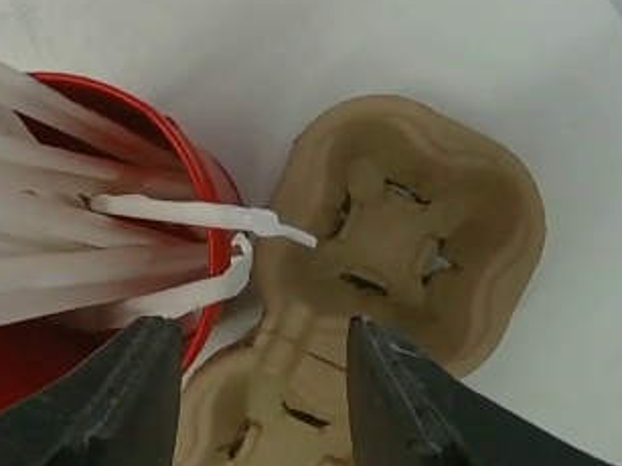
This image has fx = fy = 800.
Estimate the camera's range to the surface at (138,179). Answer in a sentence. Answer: From the viewpoint of this photo, the surface at (138,179) is 277 millimetres away.
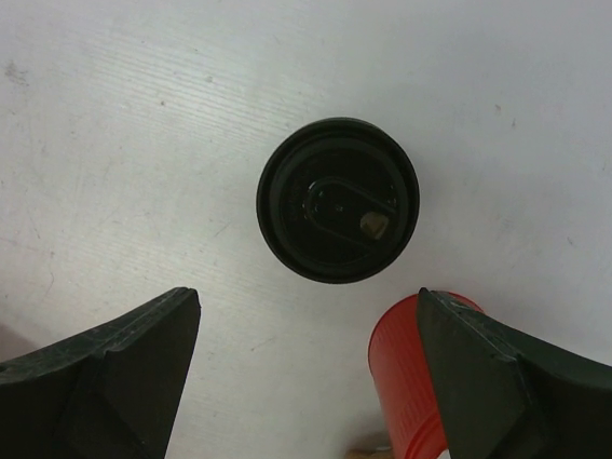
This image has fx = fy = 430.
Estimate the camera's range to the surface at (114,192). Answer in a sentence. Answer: From the viewpoint of this photo, the surface at (114,192) is 322 millimetres away.
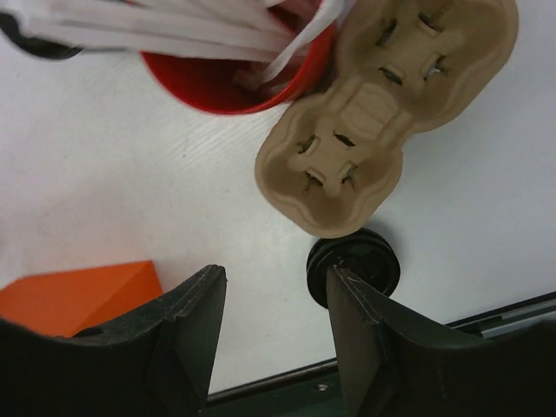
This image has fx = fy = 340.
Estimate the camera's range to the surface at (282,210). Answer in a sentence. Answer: From the viewpoint of this photo, the surface at (282,210) is 299 millimetres away.
